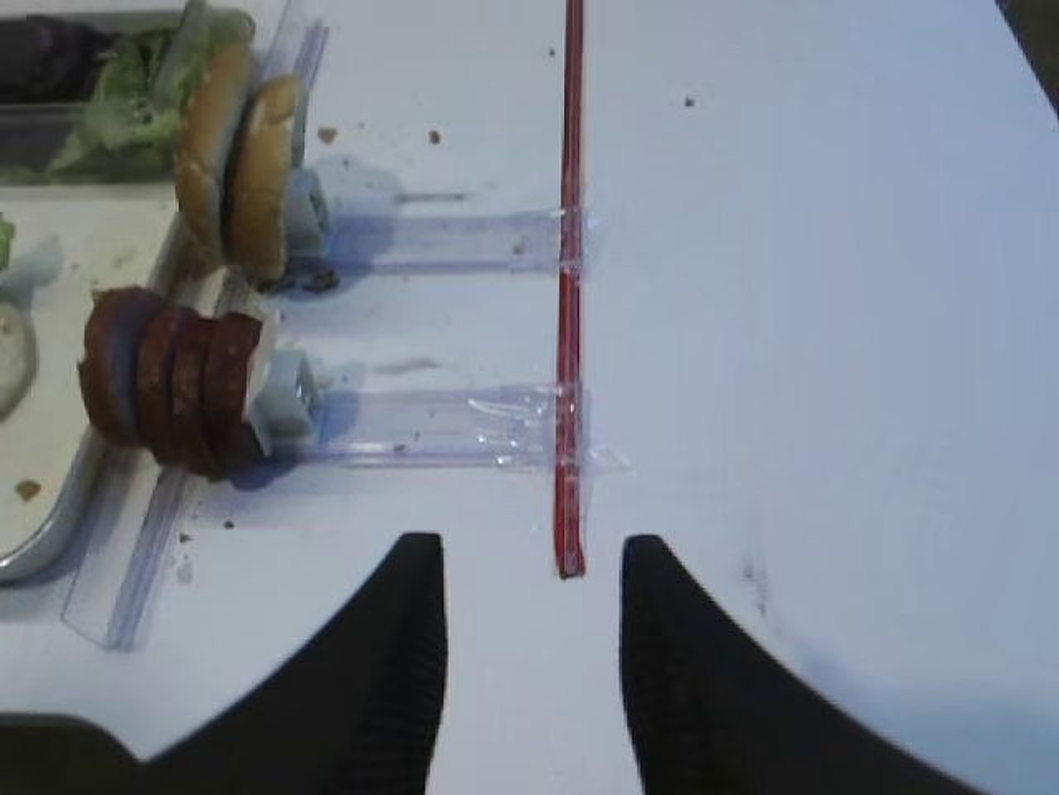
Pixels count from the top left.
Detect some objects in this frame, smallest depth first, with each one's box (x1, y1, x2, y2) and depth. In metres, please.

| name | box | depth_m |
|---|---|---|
| brown sausage slice | [78, 287, 167, 447] | 0.294 |
| brown sausage slice | [136, 306, 197, 465] | 0.301 |
| brown sausage slice | [170, 316, 218, 477] | 0.306 |
| brown sausage slice | [205, 313, 265, 472] | 0.311 |
| red stick | [554, 0, 586, 578] | 0.317 |
| bread bun | [175, 41, 256, 273] | 0.329 |
| bread bun | [227, 75, 326, 283] | 0.337 |
| green lettuce | [0, 215, 15, 270] | 0.402 |
| clear plastic strip | [290, 209, 592, 278] | 0.414 |
| clear plastic container | [0, 0, 255, 186] | 0.425 |
| green lettuce | [48, 12, 253, 176] | 0.425 |
| white plastic tray | [0, 0, 308, 583] | 0.426 |
| clear plastic strip | [261, 0, 328, 91] | 0.525 |

